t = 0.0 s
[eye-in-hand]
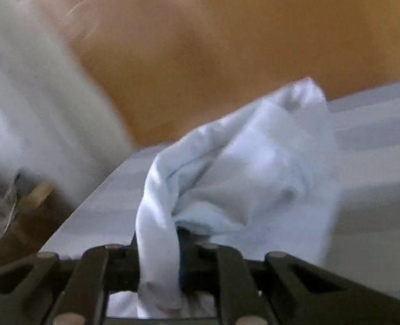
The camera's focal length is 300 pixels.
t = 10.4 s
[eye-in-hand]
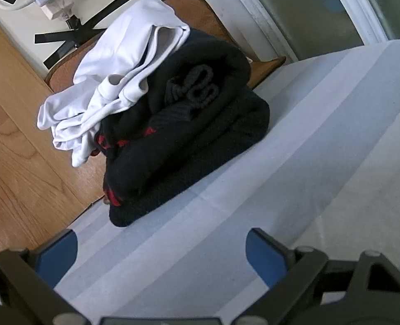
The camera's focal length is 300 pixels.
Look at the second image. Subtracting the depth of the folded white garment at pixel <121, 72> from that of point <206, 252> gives -80 mm.
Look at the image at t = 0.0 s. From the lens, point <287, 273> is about 77 mm away.
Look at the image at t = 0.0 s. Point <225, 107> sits 584 mm from the camera.
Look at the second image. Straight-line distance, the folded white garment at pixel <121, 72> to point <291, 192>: 191 mm.
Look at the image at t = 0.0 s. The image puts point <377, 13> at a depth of 367 mm.
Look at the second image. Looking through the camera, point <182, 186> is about 291 mm away.
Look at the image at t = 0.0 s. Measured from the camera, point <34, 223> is 740 mm away.
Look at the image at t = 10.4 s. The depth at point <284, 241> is 165 mm.
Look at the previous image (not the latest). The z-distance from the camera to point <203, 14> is 480 mm.
